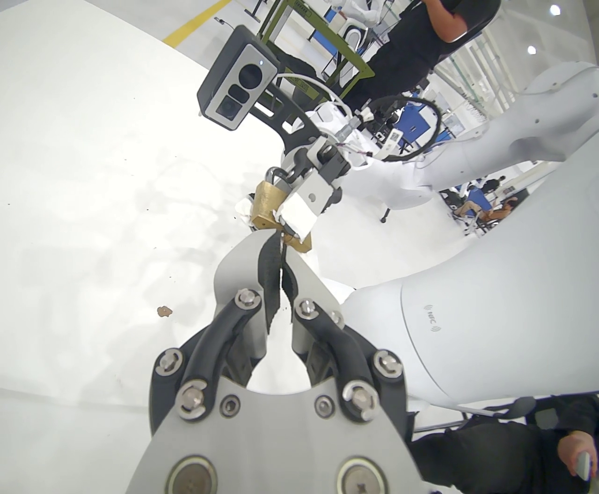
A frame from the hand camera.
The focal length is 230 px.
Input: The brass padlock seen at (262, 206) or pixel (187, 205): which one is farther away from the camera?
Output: pixel (187, 205)
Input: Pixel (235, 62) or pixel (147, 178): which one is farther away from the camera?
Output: pixel (147, 178)
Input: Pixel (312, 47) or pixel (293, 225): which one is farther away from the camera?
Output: pixel (312, 47)
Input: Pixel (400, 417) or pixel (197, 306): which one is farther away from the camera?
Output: pixel (197, 306)
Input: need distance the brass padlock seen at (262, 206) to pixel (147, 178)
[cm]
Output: 23.8
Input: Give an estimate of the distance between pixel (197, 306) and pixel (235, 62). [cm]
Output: 22.8
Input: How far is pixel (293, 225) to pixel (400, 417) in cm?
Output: 9.5
